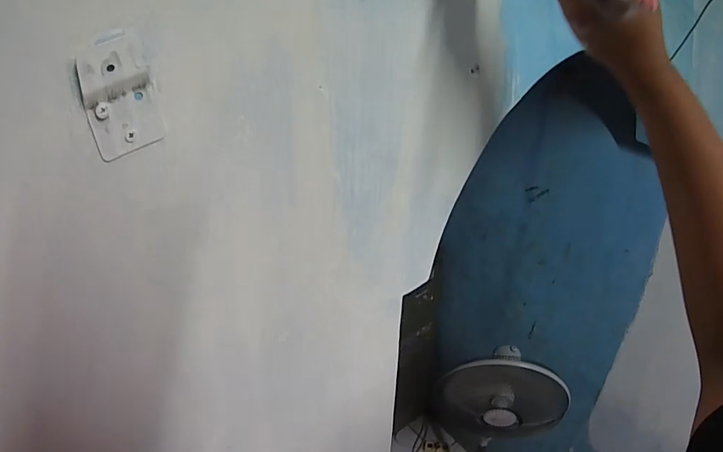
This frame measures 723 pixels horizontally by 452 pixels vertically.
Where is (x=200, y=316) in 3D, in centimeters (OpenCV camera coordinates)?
(-11.3, 6.2, 29.1)

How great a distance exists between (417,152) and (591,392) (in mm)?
1456

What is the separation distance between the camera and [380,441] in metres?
0.500

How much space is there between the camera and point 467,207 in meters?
1.654

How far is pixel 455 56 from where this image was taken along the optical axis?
0.351 metres

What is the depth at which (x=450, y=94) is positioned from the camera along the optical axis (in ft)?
1.185

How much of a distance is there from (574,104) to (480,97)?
103.8cm

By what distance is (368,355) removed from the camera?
41.8 centimetres

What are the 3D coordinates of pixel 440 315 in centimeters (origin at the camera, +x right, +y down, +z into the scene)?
(35.4, 38.6, 190.5)

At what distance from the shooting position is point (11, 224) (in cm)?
18.6

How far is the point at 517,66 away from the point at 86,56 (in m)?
0.374

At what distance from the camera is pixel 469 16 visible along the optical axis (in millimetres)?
343

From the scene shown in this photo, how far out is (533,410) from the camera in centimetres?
117.2

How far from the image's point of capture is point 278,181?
295mm

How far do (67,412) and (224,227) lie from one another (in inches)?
7.00

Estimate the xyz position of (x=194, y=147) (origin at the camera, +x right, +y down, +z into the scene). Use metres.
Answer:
(-0.099, -0.050, 0.251)
